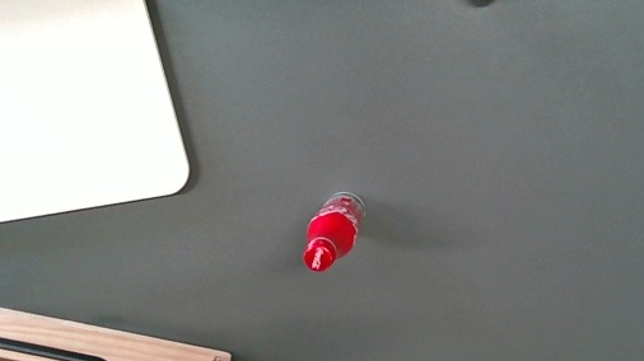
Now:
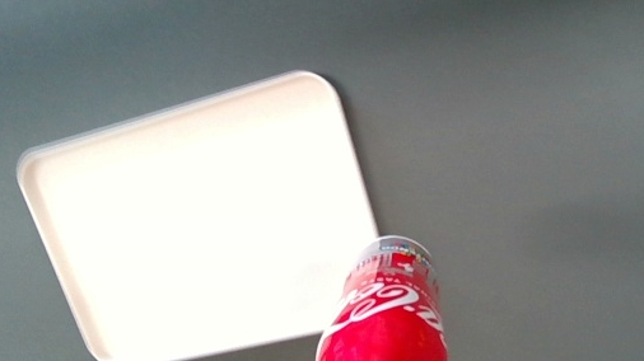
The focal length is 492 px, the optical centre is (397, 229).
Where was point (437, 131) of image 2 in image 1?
[221, 31]
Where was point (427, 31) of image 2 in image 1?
out of view
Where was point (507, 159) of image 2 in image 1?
[277, 61]
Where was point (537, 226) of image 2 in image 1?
[301, 120]
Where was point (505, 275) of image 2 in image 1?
[276, 160]
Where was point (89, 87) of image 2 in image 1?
out of view
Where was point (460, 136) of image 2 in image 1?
[240, 37]
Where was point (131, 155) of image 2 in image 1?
out of view
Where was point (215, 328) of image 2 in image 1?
[25, 191]
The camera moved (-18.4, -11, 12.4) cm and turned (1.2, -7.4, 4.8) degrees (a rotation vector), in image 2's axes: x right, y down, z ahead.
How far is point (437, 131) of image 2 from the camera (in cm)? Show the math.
Same point in image 1: (221, 31)
Lens distortion: small
With the camera's turn undone = (221, 31) rotated by (-1.2, 7.4, -4.8) degrees = (276, 62)
Parallax in x = 276 − 437 = -161 px
Pixels from centre = 276 − 397 = -121 px
Depth = (focal length × move right − pixels from centre × move ahead) ÷ parallax = (492 × (-18.4) − (-121) × 12.4) ÷ (-161) = (-9052.8 − (-1500.4)) ÷ (-161) = -7552.4 ÷ (-161) = 46.9 cm
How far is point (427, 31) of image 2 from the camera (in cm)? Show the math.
Same point in image 1: out of view, so can't triangulate
Depth ≈ 44.7 cm
